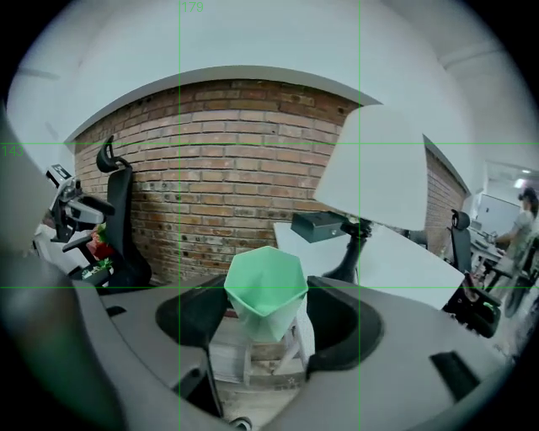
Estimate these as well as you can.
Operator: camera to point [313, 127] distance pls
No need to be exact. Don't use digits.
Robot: Fifty-four centimetres.
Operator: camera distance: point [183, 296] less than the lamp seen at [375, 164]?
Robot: Yes.
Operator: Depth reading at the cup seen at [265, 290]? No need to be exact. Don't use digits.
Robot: Twelve centimetres.
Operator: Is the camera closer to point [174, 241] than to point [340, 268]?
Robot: No.
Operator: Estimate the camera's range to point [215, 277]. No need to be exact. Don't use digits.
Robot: Eight centimetres.
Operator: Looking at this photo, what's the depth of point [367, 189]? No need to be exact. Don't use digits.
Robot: Fourteen centimetres.
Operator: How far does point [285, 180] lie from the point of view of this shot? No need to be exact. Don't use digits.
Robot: Sixty-one centimetres.
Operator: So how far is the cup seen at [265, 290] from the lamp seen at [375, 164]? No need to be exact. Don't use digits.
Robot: Twenty centimetres.
